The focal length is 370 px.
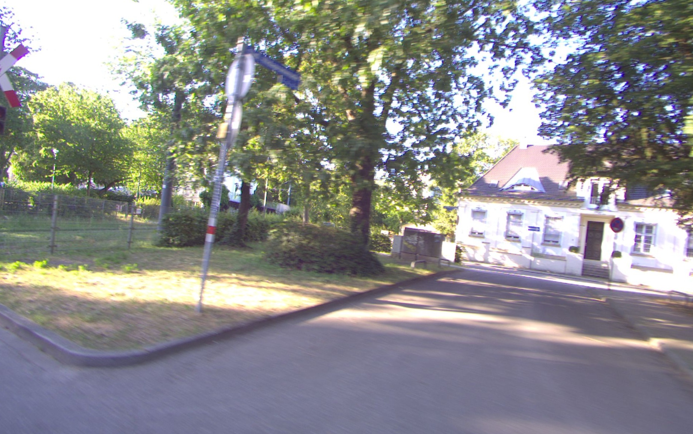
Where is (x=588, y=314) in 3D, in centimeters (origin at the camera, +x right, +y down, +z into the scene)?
(570, 222, 868)

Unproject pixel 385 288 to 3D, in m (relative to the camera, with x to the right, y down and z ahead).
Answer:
(0.92, 1.62, 8.63)

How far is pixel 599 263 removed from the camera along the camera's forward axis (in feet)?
88.1

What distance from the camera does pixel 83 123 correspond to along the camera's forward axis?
25401mm

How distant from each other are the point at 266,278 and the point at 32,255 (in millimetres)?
4905

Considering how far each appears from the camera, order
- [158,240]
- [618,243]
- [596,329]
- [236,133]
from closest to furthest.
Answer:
[236,133] < [596,329] < [158,240] < [618,243]

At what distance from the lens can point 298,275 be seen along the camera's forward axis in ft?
28.8

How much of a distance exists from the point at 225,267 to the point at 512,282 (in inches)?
431

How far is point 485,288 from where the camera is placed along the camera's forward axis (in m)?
11.1

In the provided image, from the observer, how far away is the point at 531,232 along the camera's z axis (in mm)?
29162

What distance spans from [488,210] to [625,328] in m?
24.2

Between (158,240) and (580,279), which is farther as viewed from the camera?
(580,279)

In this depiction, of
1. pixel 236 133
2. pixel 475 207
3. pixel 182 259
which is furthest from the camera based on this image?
pixel 475 207

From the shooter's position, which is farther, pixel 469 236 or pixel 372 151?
pixel 469 236

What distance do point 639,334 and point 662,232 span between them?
23.8 m

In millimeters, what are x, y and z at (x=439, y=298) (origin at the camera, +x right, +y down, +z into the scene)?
(2177, 1825, 8611)

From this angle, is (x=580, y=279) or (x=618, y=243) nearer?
(x=580, y=279)

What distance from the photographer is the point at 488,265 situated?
26252 millimetres

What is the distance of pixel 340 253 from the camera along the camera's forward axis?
31.2 ft

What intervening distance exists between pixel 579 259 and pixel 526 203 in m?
6.03

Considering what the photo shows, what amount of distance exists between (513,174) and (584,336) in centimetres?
2933

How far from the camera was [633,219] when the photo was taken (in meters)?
26.0

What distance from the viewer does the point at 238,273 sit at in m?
7.96
